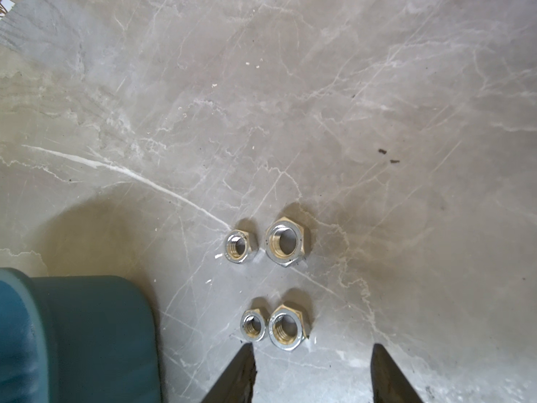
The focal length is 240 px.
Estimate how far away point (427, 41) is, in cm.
13.6
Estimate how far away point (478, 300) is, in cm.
11.8
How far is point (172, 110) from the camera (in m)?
0.193
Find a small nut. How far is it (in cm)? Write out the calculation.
Location: (241, 242)
Endpoints: (224, 242), (256, 252)
Apparent size = √((256 − 224)² + (252 − 242)²) = 34 px
Actual size ≈ 2.2 cm
Depth = focal length × actual size / apparent size = 240 × 2.2 / 34 = 15.5 cm
